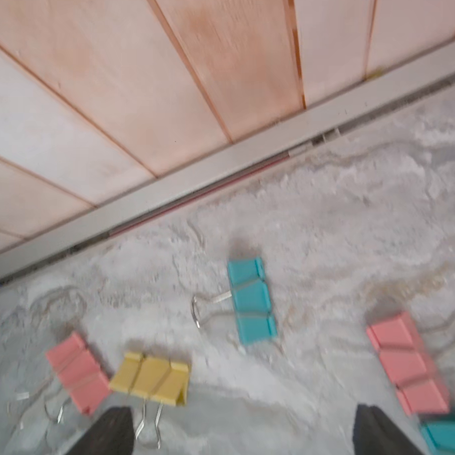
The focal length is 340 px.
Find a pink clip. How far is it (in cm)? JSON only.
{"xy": [409, 366], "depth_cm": 19.5}
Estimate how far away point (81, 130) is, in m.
0.22
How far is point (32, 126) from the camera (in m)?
0.20
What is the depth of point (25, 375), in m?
0.27
